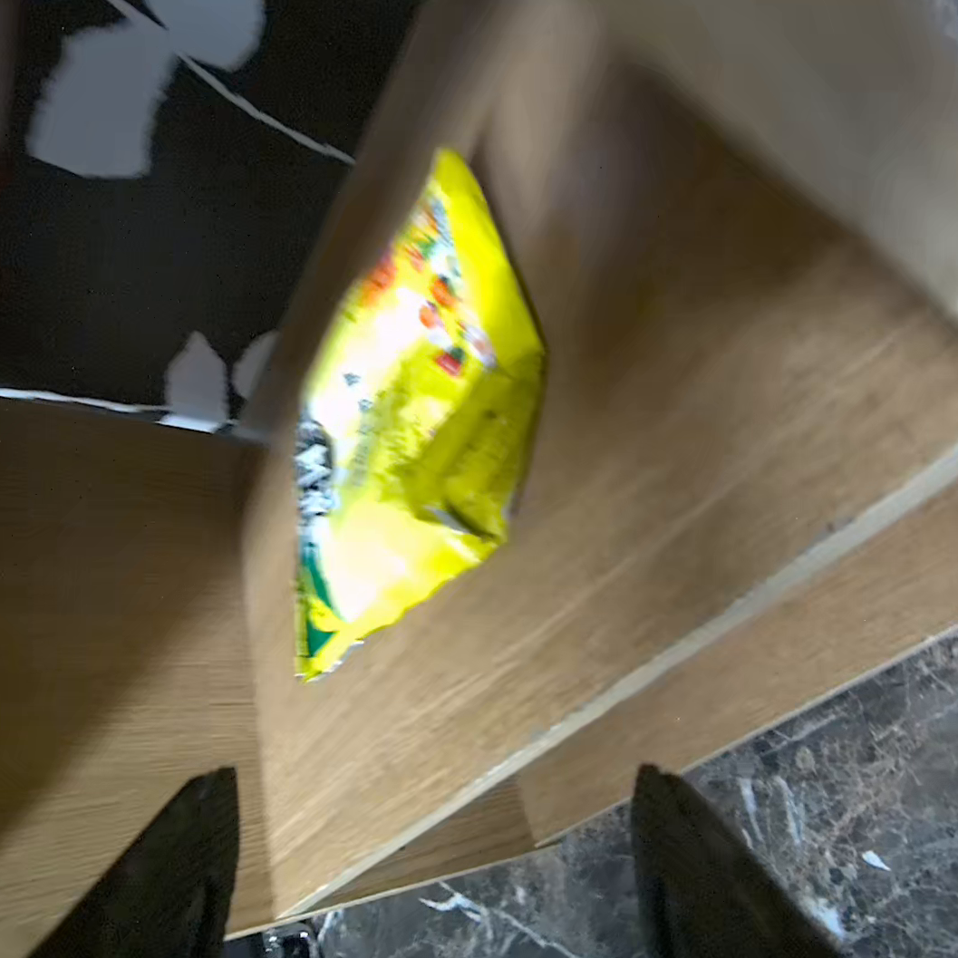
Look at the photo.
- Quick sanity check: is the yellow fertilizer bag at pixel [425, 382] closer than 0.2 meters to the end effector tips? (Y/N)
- Y
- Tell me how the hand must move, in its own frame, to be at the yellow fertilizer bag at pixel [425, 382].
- left by 0.002 meters; up by 0.025 meters; forward by 0.104 meters
